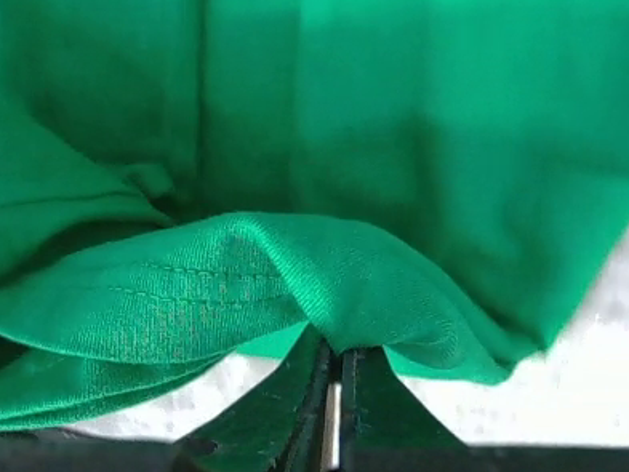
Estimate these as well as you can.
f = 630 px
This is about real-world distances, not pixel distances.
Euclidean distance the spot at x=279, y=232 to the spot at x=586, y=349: 14cm
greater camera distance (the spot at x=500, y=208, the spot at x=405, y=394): the spot at x=500, y=208
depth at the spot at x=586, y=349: 22cm
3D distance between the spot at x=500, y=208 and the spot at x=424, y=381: 10cm
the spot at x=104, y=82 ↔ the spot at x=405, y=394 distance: 16cm
